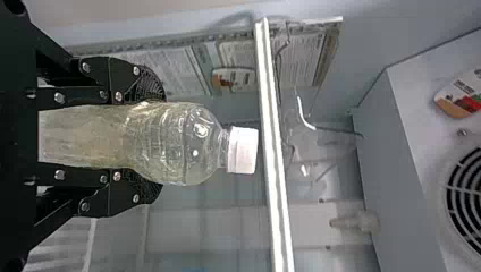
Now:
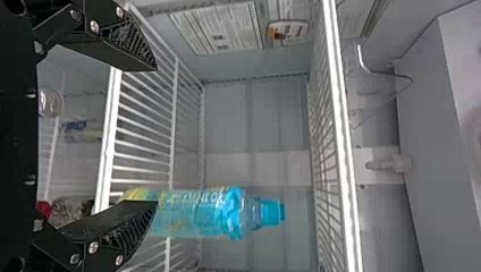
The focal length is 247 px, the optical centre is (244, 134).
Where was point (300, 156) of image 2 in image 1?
[257, 214]
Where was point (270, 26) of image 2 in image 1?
[214, 73]
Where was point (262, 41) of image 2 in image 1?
[208, 87]
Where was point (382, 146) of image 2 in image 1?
[346, 201]
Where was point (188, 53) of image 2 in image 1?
hidden
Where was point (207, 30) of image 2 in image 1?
hidden
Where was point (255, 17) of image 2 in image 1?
[196, 63]
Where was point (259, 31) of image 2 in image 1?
[203, 77]
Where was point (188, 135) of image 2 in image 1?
hidden
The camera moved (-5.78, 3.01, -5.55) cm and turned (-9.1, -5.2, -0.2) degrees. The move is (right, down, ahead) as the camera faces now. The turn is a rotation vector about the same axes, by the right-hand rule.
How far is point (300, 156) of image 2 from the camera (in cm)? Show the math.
In image 1: (257, 214)
Lens distortion: small
Without the rotation = (257, 214) rotated by (9.1, 5.2, 0.2) degrees = (279, 173)
Shift in x = 279 - 300 = -21 px
Pixels from centre = 279 - 244 = 35 px
Depth = (focal length · move right - pixels from centre · move ahead) / shift = (247 · (-5.78) - 35 · (-5.55)) / (-21) = (-1427.66 - (-194.25)) / (-21) = -1233.41 / (-21) = 58.7 cm
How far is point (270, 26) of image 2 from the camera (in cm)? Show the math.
In image 1: (214, 73)
Lens distortion: small
Without the rotation = (214, 73) rotated by (9.1, 5.2, 0.2) degrees = (236, 30)
Shift in x = 236 - 270 = -34 px
Pixels from centre = 236 - 244 = -8 px
Depth = (focal length · move right - pixels from centre · move ahead) / shift = (247 · (-5.78) - (-8) · (-5.55)) / (-34) = (-1427.66 - 44.4) / (-34) = -1472.06 / (-34) = 43.3 cm
